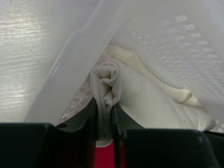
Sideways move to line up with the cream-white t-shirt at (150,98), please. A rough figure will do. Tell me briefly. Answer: 0.05 m right.
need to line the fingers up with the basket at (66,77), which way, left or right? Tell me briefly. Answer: Left, as far as I can tell.
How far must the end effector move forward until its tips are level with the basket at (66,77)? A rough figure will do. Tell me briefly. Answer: About 0.03 m, forward only.
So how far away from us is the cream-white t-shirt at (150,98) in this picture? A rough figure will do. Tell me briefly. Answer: 0.17 m, roughly.
